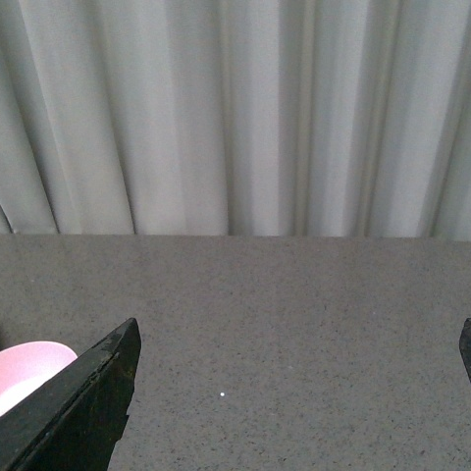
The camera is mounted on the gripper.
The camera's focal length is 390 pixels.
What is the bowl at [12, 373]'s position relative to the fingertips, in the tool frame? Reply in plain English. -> In gripper coordinates, the offset from the fingertips to the bowl at [12, 373] is 10.9 inches left, 10.3 inches down and 8.3 inches forward.
